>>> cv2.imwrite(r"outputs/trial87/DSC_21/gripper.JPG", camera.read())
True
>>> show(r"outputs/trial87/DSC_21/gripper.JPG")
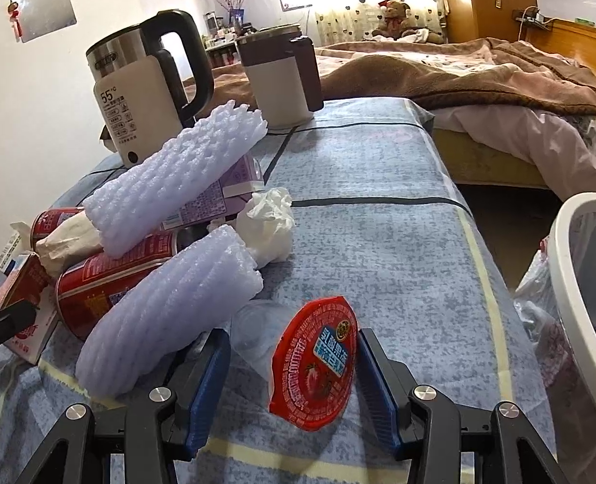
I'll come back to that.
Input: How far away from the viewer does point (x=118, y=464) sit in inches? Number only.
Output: 3.5
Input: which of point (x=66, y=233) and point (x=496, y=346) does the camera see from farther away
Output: point (x=66, y=233)
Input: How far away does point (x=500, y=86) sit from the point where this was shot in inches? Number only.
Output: 20.9
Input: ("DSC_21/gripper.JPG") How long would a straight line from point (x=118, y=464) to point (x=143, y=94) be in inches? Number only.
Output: 16.7
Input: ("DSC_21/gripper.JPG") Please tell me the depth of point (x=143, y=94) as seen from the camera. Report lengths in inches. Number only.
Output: 13.5
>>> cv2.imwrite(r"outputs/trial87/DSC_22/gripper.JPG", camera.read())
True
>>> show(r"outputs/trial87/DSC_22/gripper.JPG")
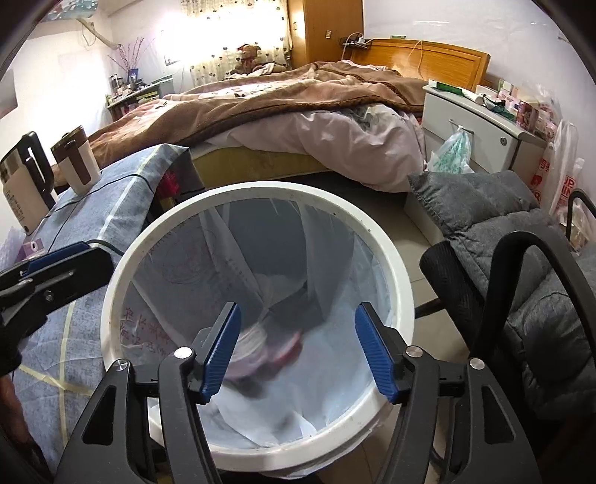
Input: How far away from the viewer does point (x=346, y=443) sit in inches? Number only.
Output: 3.3
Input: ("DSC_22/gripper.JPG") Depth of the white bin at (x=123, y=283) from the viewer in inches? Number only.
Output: 6.1
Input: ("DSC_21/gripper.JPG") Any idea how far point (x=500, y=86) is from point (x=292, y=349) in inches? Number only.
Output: 31.2
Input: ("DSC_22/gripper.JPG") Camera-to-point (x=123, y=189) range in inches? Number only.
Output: 10.5
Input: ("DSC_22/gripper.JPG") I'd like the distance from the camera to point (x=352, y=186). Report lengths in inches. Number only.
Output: 38.9
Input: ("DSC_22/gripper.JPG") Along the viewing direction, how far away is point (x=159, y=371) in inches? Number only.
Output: 2.4
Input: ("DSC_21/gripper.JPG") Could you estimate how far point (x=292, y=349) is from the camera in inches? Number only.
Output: 3.4
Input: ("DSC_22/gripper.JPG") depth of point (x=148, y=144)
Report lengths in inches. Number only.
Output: 22.6
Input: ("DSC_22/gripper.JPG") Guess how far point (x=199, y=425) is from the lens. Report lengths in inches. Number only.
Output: 1.8
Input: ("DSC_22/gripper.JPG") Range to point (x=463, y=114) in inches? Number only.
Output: 17.2
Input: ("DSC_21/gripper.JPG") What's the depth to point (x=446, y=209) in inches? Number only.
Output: 7.1
